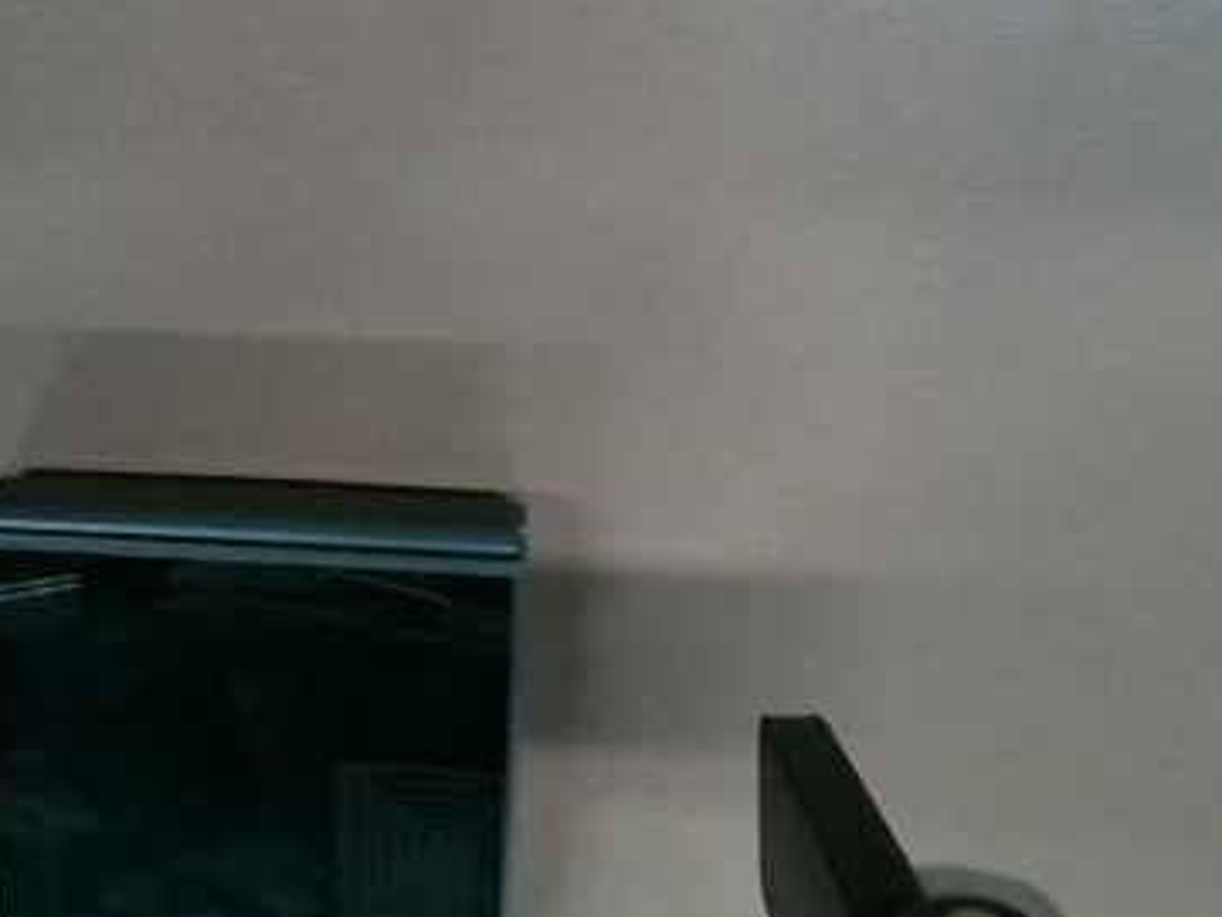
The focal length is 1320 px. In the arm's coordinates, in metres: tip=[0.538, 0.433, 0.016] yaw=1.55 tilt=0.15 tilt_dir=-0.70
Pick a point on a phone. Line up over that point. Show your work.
Phone: pixel (242, 684)
Going straight down, the gripper lands at: (373, 745)
Error right in the image: about -0.015 m
Error up in the image: about 0.009 m
Image right, in the arm's axes = (cos(yaw), sin(yaw)) = (cos(1.55), sin(1.55)) = (0.021, 1.000)
Image up, in the arm's axes = (-sin(yaw), cos(yaw)) = (-1.000, 0.021)
Move = error right * image right + error up * image up = -0.015 * (0.021, 1.000) + 0.009 * (-1.000, 0.021) = (-0.009, -0.015) m
Goal = tip + move = (0.538, 0.433) + (-0.009, -0.015) = (0.529, 0.418) m
Distance to move = sqrt((-0.009)^2 + (-0.015)^2) = 0.017 m
Lined up to begin with (within 0.02 m)? 0.017 < 0.02, so yes
